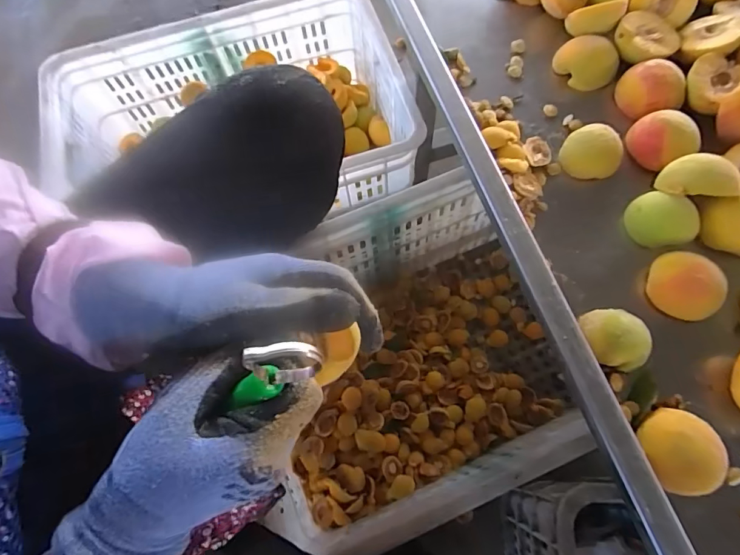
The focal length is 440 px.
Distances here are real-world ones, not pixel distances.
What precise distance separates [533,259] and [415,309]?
435mm

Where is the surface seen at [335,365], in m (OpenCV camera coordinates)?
(-0.021, 0.053, 0.266)

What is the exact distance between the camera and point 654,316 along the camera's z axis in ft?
1.199

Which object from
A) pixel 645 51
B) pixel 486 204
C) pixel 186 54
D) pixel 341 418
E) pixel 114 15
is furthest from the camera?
pixel 114 15

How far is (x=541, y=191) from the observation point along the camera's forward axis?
0.412 metres

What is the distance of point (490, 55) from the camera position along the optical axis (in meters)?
0.494

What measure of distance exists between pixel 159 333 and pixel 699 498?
38.0 cm

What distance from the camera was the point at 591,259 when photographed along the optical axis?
0.391m

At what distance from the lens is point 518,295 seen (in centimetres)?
78.7

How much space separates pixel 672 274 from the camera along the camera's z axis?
0.356m

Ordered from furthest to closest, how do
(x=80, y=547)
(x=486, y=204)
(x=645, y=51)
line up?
(x=645, y=51)
(x=486, y=204)
(x=80, y=547)

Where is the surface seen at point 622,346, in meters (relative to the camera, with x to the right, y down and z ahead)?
(0.191, 0.053, 0.333)

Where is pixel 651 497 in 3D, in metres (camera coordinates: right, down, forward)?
(0.178, 0.139, 0.278)

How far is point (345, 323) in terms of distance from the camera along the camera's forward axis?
24.7 centimetres

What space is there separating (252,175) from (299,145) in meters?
0.050

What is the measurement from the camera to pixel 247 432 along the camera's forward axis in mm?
211

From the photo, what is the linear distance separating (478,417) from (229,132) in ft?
1.755

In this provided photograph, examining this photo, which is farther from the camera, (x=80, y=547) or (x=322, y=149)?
(x=322, y=149)

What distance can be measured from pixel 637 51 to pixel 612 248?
8.35 inches

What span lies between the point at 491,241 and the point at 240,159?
1.869ft

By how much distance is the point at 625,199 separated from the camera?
1.337 feet

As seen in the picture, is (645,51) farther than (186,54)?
No

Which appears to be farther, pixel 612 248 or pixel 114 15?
pixel 114 15
